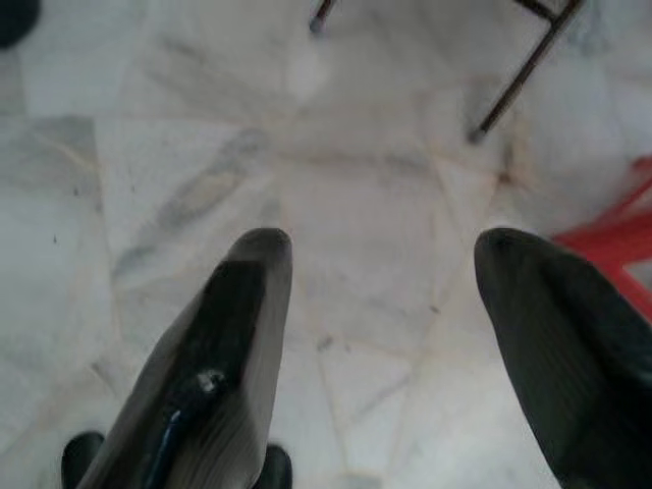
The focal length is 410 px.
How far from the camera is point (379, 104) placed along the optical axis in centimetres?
85.0

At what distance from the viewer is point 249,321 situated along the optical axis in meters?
0.061

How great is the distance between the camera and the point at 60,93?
836mm

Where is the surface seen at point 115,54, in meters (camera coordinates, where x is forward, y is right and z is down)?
(0.856, -0.435, -0.381)

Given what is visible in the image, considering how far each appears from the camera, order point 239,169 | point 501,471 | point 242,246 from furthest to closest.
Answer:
point 239,169 > point 501,471 > point 242,246

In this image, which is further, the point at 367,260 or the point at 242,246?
the point at 367,260

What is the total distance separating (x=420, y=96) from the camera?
0.856 metres

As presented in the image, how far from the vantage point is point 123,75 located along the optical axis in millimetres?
845

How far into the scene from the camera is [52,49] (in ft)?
2.813

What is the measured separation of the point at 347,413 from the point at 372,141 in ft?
1.675

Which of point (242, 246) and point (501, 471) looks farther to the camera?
point (501, 471)

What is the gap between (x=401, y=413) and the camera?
67.9cm

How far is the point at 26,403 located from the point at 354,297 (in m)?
0.551

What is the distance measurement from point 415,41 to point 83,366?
2.922ft

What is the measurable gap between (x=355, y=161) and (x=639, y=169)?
23.26 inches

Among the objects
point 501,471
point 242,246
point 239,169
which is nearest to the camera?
point 242,246

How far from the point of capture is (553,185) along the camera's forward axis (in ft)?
2.739

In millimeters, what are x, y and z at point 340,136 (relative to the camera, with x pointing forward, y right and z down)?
(832, 32, -205)

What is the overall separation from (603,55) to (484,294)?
1.047 meters

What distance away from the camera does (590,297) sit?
63mm

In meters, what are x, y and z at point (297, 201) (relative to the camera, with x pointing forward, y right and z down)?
(0.785, -0.051, -0.070)

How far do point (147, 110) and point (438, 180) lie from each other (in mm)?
599

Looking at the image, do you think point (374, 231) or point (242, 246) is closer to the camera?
point (242, 246)
